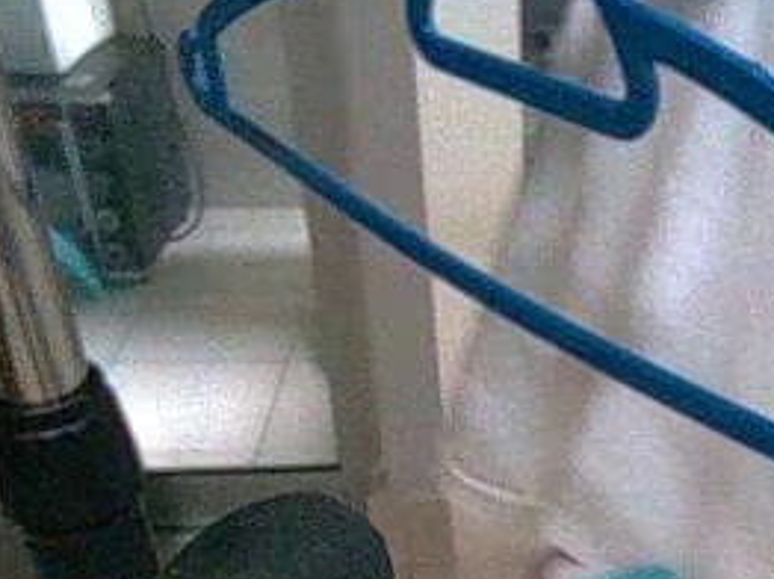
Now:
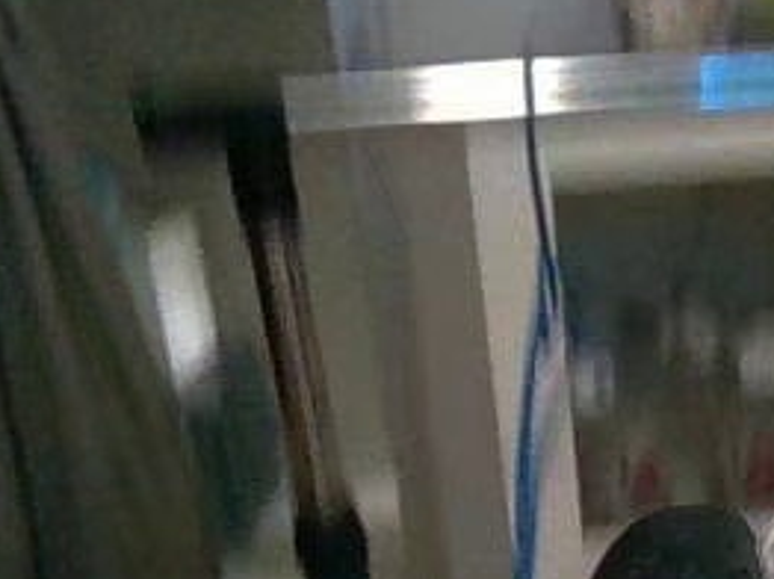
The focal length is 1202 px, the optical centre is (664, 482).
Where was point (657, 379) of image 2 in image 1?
hidden
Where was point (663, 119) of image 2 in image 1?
out of view
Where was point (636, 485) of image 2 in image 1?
hidden
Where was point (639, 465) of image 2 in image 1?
hidden
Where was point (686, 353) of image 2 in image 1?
hidden
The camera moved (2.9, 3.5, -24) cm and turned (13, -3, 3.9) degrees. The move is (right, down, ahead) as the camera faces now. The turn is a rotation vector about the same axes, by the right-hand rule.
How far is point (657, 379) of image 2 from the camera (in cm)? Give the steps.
Match in image 1: hidden, so can't triangulate
Estimated depth ≈ 103.4 cm
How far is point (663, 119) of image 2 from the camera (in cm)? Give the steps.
Match in image 1: out of view, so can't triangulate
Estimated depth ≈ 90.5 cm
